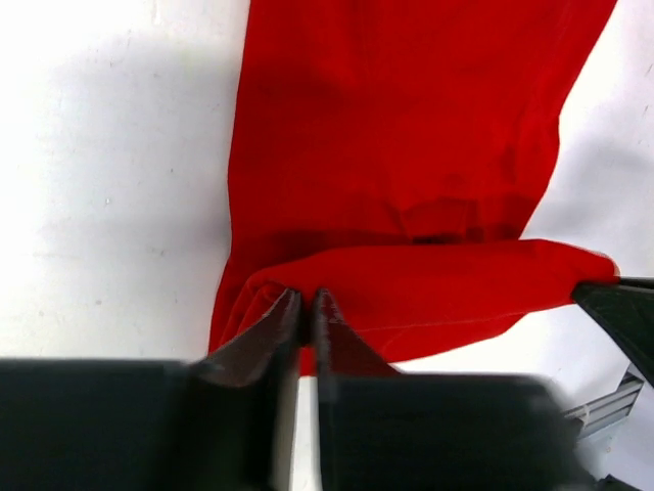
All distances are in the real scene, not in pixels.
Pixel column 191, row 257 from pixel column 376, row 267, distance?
3.6 inches.
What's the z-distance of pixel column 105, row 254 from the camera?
6.9 inches.
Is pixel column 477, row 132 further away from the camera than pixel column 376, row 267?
Yes.
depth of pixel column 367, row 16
7.3 inches.
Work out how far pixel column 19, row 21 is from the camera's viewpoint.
5.3 inches.
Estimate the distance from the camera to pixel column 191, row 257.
7.7 inches.
